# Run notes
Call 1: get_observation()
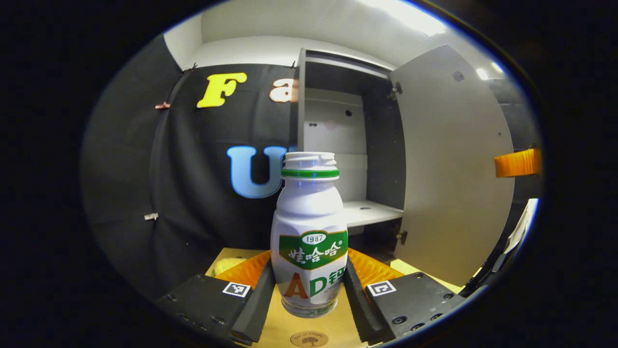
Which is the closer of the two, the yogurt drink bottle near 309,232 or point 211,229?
The yogurt drink bottle near 309,232
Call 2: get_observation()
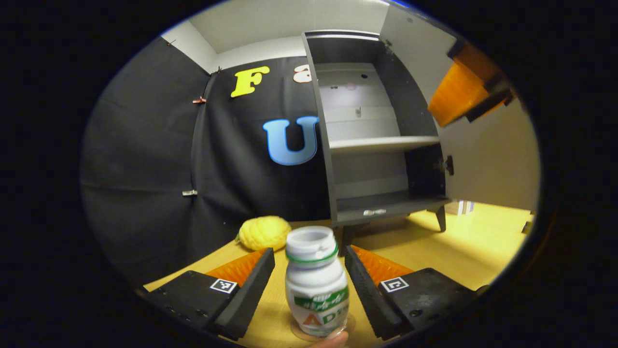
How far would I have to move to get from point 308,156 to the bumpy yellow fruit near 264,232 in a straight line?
53.3 cm
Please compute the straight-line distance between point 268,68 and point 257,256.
129.3 cm
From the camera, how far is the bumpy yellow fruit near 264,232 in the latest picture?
41.9 cm
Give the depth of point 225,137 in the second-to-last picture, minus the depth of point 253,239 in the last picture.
31.8 cm
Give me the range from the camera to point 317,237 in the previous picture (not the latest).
8.0 cm
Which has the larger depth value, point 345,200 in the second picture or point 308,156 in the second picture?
Point 308,156 in the second picture
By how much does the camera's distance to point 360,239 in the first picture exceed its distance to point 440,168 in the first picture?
33.6 cm
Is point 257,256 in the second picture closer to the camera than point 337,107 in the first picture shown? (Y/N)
Y
